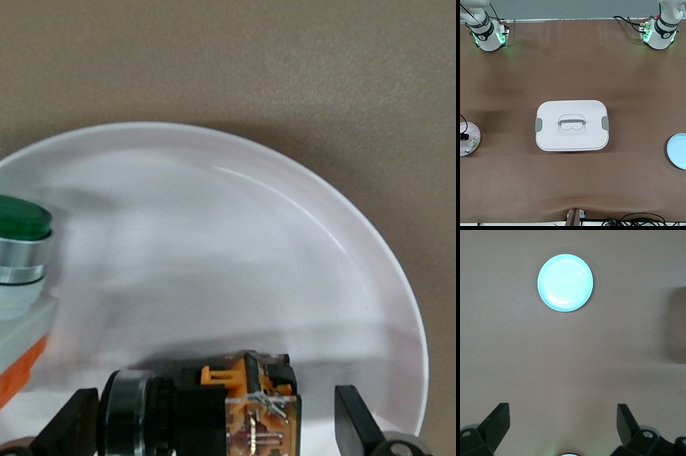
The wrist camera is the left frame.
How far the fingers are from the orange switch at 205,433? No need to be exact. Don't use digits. Thirty-three millimetres.
